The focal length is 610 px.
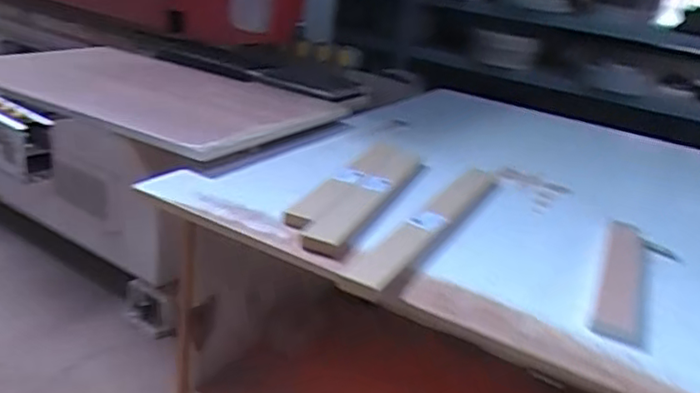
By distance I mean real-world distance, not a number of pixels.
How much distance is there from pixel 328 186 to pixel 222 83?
0.54 metres

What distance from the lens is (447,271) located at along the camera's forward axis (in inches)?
30.05

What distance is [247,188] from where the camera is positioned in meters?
0.97

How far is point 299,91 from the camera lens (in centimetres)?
135.7

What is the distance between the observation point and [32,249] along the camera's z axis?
2.09 metres

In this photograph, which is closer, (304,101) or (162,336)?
(304,101)

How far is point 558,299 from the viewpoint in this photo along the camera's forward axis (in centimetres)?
75.1

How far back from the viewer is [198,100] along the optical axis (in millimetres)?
1232

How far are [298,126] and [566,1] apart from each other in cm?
196.1

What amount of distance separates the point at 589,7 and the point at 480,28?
0.50 m

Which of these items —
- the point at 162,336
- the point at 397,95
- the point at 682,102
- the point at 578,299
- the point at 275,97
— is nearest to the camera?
the point at 578,299

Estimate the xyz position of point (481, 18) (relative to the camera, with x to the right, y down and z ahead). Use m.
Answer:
(0.568, -0.770, 2.624)

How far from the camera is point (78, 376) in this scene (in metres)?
1.65

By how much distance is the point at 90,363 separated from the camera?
1.73 m

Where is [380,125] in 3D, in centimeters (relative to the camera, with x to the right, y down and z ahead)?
(6.9, -16.1, 136.7)

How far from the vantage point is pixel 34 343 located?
1.80 m

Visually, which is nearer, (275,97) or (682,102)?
(275,97)

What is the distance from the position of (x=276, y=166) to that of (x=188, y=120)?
0.22 meters

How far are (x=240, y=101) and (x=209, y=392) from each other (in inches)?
22.40

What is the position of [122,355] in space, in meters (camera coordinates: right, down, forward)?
(-0.678, 0.477, 1.810)

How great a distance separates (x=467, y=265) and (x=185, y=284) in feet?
4.38

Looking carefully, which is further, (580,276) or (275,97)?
(275,97)

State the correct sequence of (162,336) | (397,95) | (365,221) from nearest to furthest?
(365,221)
(397,95)
(162,336)
